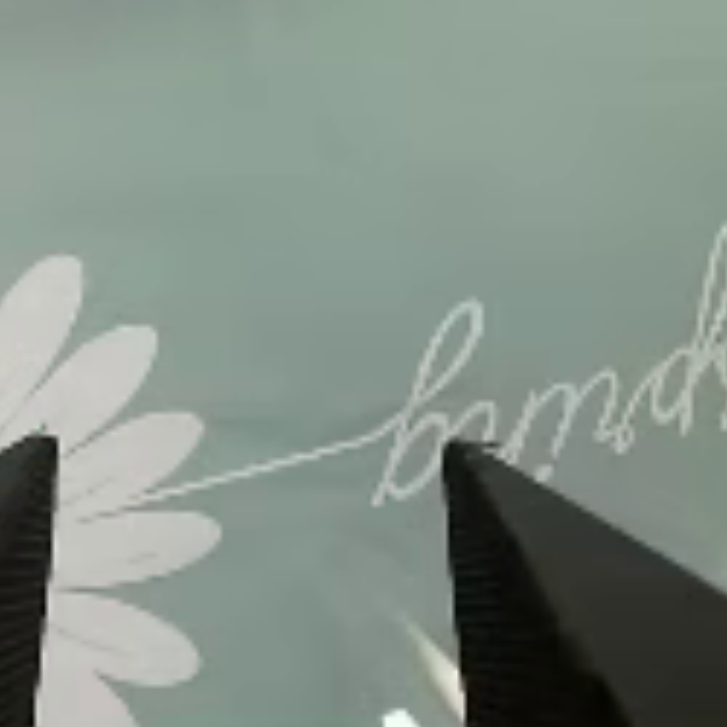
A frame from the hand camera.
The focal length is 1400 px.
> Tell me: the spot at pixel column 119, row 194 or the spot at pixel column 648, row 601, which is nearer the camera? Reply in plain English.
The spot at pixel column 648, row 601, by the look of it.
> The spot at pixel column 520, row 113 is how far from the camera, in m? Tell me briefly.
0.288 m, roughly.
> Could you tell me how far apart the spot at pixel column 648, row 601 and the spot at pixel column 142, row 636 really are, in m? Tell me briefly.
About 0.195 m apart.
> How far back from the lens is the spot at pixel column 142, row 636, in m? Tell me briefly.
It's 0.270 m away.
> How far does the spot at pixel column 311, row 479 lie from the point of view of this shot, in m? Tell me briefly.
Somewhere near 0.280 m.
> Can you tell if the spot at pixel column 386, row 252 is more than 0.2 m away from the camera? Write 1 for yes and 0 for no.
1
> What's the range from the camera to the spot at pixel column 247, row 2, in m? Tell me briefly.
Around 0.259 m.
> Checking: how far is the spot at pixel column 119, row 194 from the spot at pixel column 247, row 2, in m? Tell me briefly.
Around 0.044 m.
